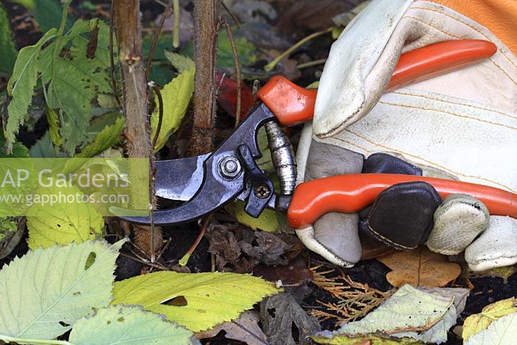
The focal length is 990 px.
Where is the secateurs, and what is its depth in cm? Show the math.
Location: (310, 195)
Endpoints: (112, 210), (495, 52)
Size in the image = sqrt((495 - 112)**2 + (210 - 52)**2) = 414 px
True size ~ 21.6 cm
Distance = focal length * true size / size in the image = 990 * 21.6 / 414 = 51.7 cm
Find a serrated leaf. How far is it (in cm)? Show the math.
Location: (194, 295)
Endpoints: (114, 294), (277, 291)
Size in the image = sqrt((277 - 114)**2 + (294 - 291)**2) = 163 px
True size ~ 8.0 cm
Distance = focal length * true size / size in the image = 990 * 8.0 / 163 = 48.6 cm
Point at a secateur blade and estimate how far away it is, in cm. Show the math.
Location: (215, 176)
Endpoints: (135, 223), (274, 118)
Size in the image = sqrt((274 - 135)**2 + (223 - 118)**2) = 174 px
True size ~ 9.0 cm
Distance = focal length * true size / size in the image = 990 * 9.0 / 174 = 51.2 cm
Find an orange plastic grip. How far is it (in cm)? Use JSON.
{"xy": [375, 182], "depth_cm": 50.9}
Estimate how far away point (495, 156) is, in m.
0.537
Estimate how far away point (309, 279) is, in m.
0.528
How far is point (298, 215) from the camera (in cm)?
50.8
